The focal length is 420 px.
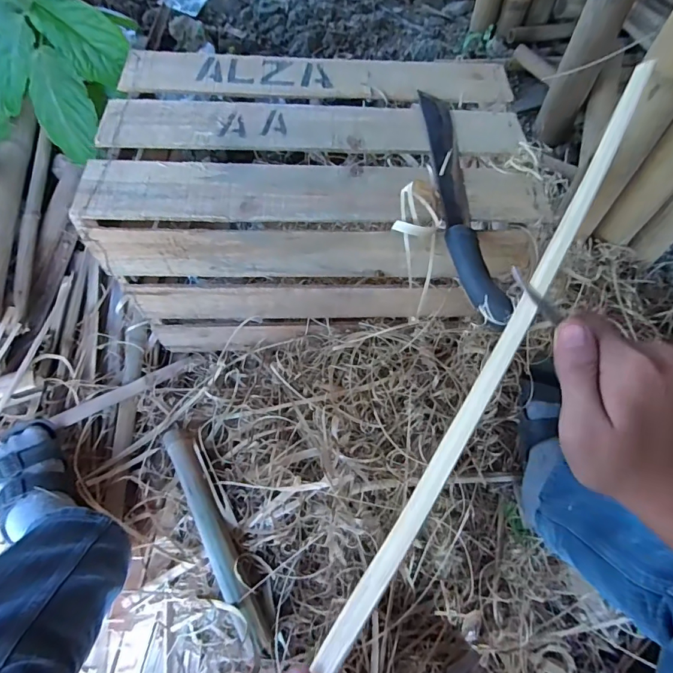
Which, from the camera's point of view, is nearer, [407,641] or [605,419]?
[605,419]

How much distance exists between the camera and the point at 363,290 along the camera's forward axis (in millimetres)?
627

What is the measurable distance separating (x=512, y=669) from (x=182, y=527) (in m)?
0.536

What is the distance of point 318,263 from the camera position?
570mm

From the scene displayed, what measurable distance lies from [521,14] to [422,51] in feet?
1.076

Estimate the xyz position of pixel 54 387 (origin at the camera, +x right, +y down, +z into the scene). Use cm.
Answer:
(-51.5, 9.4, 76.2)

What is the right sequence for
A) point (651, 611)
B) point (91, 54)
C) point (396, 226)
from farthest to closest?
1. point (91, 54)
2. point (396, 226)
3. point (651, 611)

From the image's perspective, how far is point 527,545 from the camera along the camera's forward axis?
64.7 centimetres

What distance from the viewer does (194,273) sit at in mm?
587

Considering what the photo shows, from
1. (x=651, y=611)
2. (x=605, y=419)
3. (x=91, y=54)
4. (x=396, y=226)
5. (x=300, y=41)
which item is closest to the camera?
(x=605, y=419)

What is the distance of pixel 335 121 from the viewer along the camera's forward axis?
0.588 m

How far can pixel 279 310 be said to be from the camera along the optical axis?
2.243ft

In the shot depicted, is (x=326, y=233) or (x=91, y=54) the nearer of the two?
(x=326, y=233)

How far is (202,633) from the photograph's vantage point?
0.615 m

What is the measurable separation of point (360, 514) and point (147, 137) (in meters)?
0.603

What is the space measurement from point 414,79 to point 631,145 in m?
0.376

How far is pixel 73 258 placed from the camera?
0.924m

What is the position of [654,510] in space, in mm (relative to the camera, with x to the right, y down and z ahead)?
(171, 93, 224)

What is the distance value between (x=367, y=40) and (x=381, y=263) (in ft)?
3.609

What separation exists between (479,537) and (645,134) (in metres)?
0.696

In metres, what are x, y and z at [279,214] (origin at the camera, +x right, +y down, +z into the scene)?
(-0.069, -0.150, 0.512)

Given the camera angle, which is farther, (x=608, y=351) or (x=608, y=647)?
(x=608, y=647)

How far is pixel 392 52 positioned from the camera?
1287 mm
